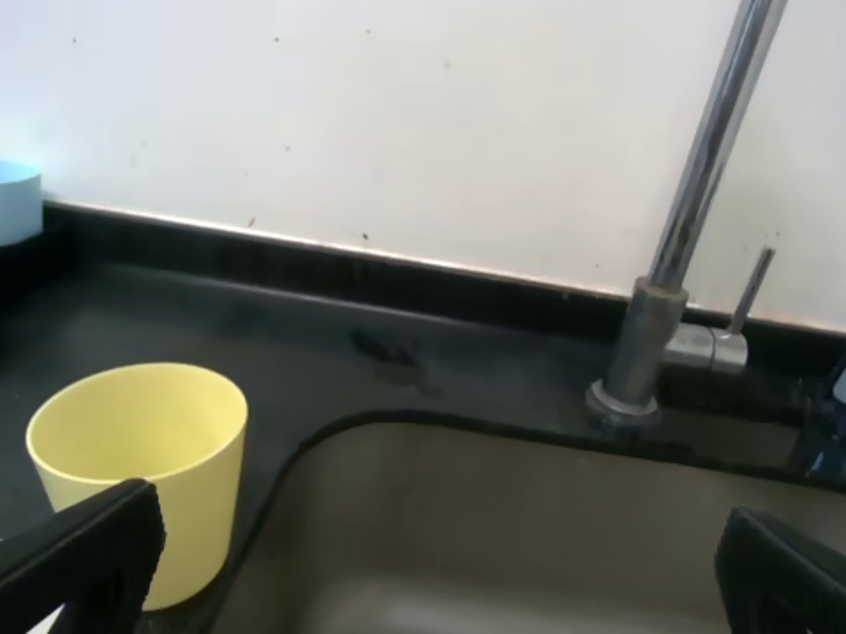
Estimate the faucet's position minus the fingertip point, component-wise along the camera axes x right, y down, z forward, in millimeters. (151, -22, 297)
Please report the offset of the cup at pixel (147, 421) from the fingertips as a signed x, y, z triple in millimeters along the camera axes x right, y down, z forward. (-134, 11, 165)
